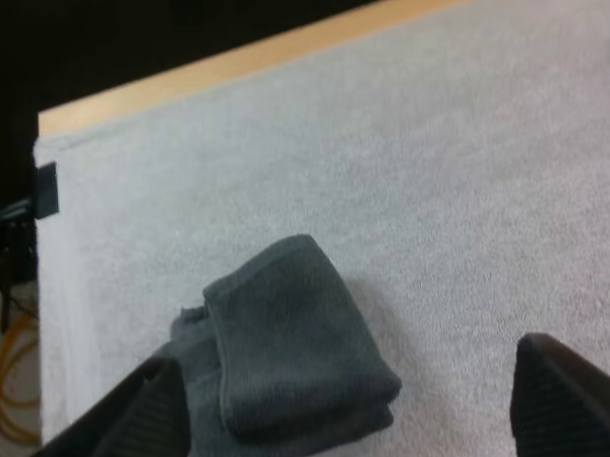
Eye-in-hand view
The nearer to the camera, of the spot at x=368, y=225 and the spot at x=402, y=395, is the spot at x=402, y=395.
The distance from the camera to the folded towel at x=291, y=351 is 47.1 cm.
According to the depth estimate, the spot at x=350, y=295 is 52.2 cm from the camera.
